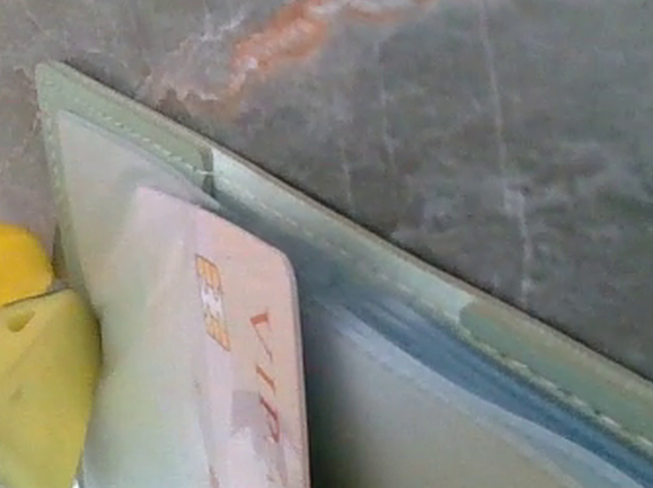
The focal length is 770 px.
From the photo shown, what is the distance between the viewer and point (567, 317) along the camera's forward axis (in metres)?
0.064

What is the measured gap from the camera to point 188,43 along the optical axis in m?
0.100

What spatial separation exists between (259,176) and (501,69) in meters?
0.039

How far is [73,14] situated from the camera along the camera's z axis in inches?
4.96

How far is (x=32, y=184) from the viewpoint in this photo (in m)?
0.170

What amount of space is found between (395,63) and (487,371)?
3.0 cm

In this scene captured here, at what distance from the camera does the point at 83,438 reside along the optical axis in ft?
0.463

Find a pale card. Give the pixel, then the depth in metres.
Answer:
(245, 385), 0.095 metres

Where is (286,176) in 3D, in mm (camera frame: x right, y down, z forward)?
(-5, -8, 91)

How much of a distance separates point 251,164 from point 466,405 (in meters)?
0.042

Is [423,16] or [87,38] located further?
[87,38]

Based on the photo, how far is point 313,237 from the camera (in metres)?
0.088

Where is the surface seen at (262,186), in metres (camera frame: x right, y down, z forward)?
(-0.008, -0.007, 0.094)

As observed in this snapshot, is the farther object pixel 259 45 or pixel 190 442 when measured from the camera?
pixel 190 442

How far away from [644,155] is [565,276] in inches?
0.49

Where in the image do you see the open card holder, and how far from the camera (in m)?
(499, 483), 0.070 m

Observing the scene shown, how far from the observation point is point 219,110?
98 millimetres

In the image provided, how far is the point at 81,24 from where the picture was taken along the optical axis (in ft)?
0.410

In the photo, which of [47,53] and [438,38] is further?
[47,53]
